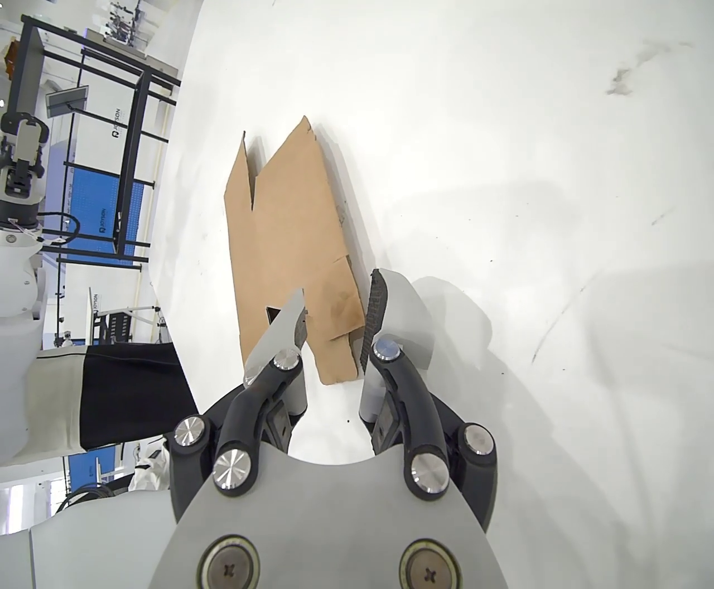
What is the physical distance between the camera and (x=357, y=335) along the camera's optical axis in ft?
0.470

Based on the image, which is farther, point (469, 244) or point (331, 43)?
point (331, 43)

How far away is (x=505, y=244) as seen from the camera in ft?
0.321

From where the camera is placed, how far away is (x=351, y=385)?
151 millimetres

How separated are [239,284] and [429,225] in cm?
17.2

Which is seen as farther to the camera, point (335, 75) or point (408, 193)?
point (335, 75)

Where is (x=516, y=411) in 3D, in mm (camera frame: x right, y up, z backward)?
(63, -45, -92)

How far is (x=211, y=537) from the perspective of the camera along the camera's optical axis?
0.048m

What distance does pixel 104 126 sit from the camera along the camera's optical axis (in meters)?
2.841

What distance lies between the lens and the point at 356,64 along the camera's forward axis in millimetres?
161

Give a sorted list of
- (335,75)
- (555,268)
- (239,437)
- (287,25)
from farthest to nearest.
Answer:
1. (287,25)
2. (335,75)
3. (555,268)
4. (239,437)

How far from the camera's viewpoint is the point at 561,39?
0.277ft

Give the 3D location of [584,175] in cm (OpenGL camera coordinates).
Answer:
(8.1, 3.7, -8.1)

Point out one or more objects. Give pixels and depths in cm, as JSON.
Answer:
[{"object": "carton", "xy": [290, 224], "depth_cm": 17.8}]

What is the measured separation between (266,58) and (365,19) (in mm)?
138

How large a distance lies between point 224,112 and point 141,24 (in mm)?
4505

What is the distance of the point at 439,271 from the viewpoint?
4.61 inches

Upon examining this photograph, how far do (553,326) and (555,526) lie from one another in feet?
0.218
